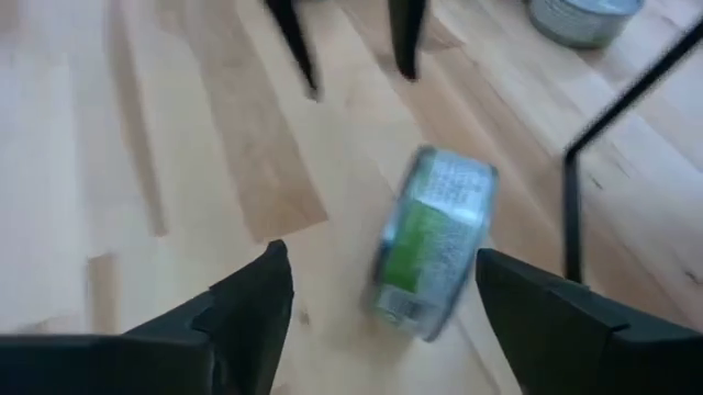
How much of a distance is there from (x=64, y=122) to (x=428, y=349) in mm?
280

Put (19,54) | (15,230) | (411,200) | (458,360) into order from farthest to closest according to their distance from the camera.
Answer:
(19,54) → (15,230) → (458,360) → (411,200)

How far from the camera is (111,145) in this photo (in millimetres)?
237

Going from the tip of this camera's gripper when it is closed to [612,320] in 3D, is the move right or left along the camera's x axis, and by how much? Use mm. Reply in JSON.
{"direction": "right", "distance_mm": 34}

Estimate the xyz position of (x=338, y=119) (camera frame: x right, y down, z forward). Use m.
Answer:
(-0.013, -0.058, 0.260)

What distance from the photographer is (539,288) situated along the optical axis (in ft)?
0.248

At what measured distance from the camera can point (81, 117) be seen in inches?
9.71

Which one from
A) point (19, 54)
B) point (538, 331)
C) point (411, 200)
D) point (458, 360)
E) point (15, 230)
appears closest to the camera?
point (538, 331)

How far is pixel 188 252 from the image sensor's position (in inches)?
8.02

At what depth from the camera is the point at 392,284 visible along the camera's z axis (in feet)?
0.453

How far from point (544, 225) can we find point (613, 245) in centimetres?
4.4

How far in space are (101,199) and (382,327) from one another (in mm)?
186

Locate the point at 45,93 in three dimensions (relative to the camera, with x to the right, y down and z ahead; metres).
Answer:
(-0.225, -0.076, 0.255)

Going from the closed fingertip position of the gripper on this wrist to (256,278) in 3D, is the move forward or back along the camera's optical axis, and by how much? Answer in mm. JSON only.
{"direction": "back", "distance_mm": 27}

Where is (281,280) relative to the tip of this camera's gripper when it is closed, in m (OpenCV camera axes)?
(-0.030, 0.002, -0.018)

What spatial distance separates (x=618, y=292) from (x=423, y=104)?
0.176 m

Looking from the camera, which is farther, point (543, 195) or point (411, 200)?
point (543, 195)

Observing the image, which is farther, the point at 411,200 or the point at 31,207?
the point at 31,207

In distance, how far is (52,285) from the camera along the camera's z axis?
0.190m

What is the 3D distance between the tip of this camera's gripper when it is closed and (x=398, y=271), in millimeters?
29

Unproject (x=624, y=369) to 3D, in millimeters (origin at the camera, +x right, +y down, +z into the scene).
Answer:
(41, 26, 54)

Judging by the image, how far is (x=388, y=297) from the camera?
141 mm

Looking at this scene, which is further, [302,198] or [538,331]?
[302,198]

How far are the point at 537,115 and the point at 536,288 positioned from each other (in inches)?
9.35

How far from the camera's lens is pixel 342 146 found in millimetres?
248

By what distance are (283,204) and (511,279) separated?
0.161 m

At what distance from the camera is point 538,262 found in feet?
0.699
